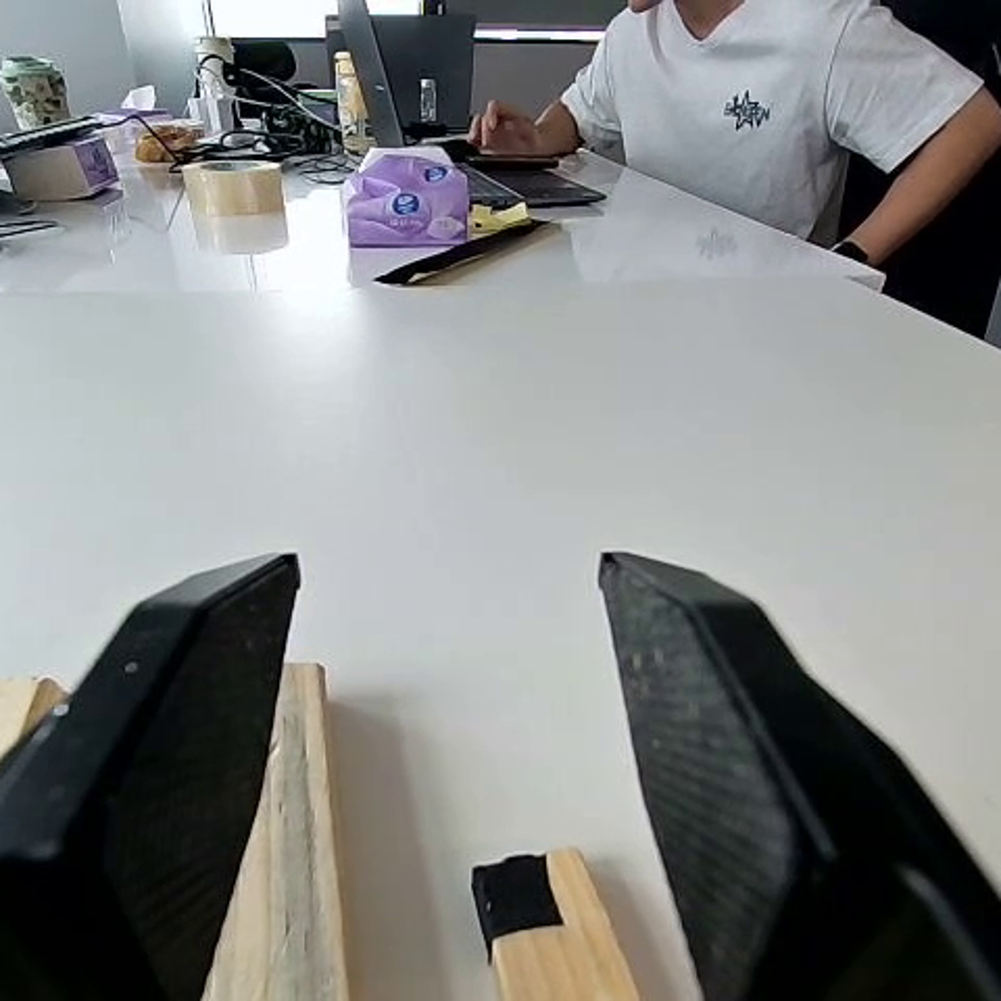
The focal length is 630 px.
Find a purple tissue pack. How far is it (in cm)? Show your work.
Location: (407, 199)
Edge pixels: (345, 198), (468, 198)
Size in the image = 468 − 345 = 123 px
Physical size ≈ 11.3 cm
Distance = focal length × physical size / size in the image = 630 × 11.3 / 123 = 57.9 cm
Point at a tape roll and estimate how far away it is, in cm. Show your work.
Location: (236, 186)
Edge pixels: (186, 188), (282, 188)
Size in the image = 282 − 186 = 96 px
Physical size ≈ 10.7 cm
Distance = focal length × physical size / size in the image = 630 × 10.7 / 96 = 70.2 cm
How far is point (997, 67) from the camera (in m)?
0.844
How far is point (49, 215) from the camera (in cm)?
69.9
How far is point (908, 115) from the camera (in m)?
0.769
